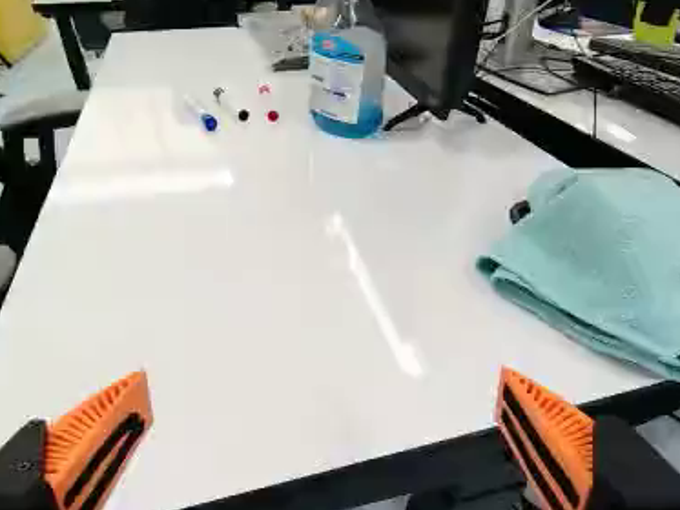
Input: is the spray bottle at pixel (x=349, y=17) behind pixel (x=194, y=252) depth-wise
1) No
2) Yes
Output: 2
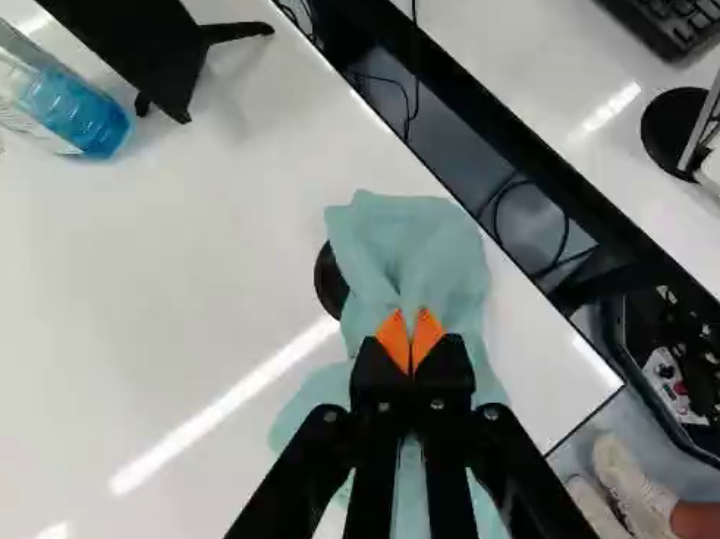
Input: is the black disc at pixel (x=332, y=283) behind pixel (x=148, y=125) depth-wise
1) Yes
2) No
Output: 2
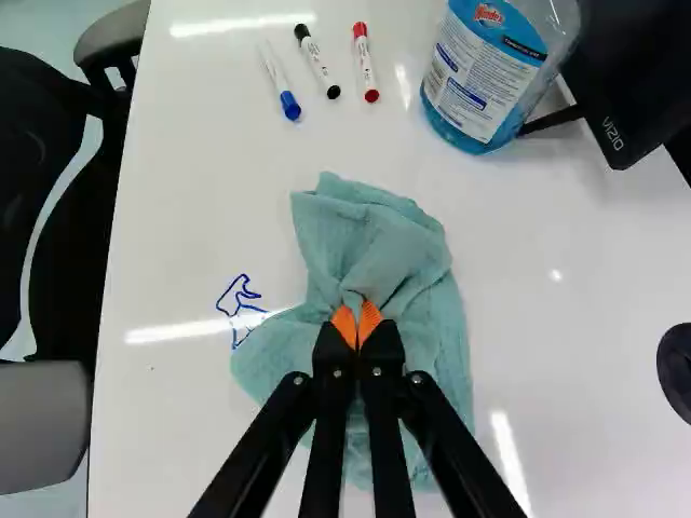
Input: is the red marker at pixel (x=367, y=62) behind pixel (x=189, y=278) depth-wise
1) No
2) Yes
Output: 2
